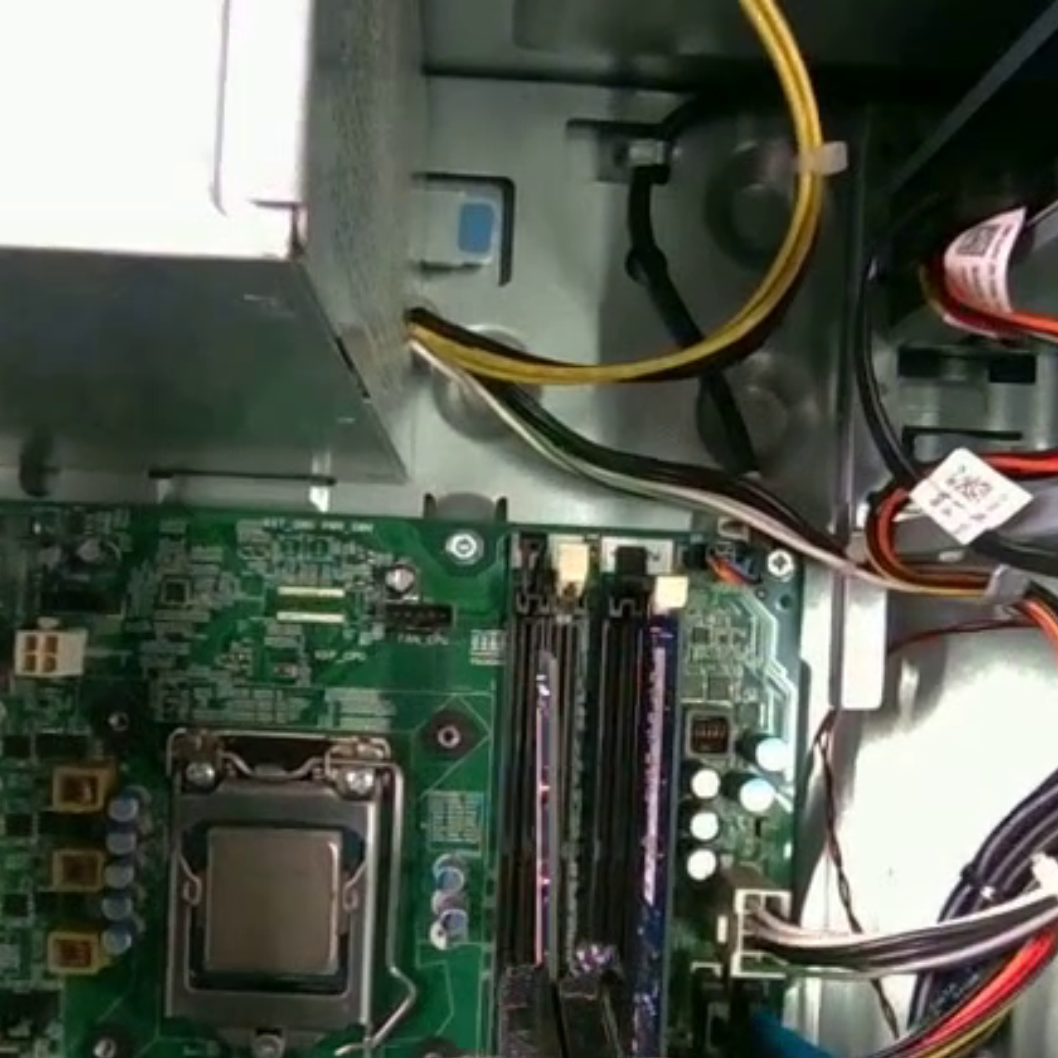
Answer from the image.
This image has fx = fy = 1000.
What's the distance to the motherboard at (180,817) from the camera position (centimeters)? 22.1 cm
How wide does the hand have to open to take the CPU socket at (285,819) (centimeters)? 4.9 cm
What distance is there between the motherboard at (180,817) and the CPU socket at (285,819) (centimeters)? 2.3 cm
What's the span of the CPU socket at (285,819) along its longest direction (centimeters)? 7.0 cm
